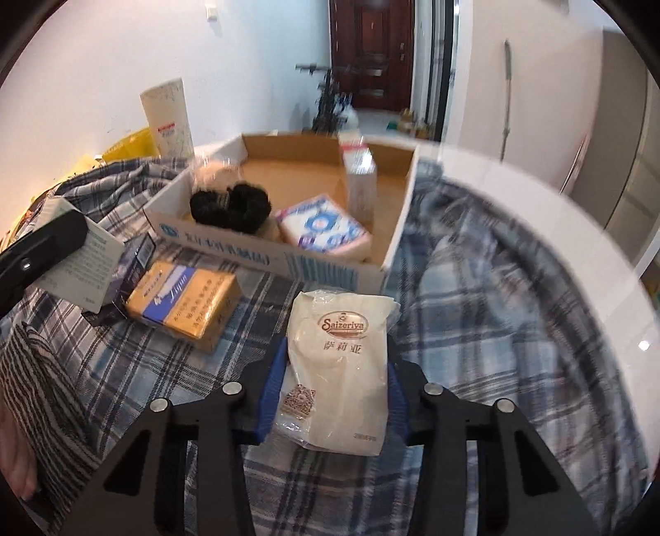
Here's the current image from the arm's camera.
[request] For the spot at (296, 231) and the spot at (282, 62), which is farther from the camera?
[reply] the spot at (282, 62)
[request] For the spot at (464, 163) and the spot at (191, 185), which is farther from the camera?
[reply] the spot at (464, 163)
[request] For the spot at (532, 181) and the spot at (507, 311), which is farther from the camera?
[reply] the spot at (532, 181)
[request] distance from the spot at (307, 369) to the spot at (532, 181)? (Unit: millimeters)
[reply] 503 mm
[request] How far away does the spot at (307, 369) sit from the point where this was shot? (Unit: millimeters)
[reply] 102 mm
